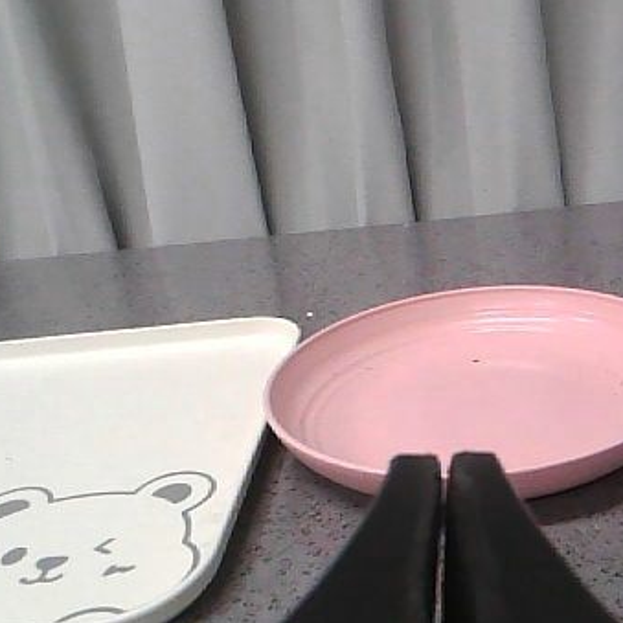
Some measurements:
**If you push the bear drawing seen at [39, 559] sideways from its right side, as seen from the camera, does it move away from the gripper or toward the gripper?**
away from the gripper

**Would rotating the camera to the right push the pink plate seen at [563, 381] further from the centre of view?**
no

**If the picture stays fixed, which way must the frame move to put the pink plate seen at [563, 381] in the centre, left or right?**
right

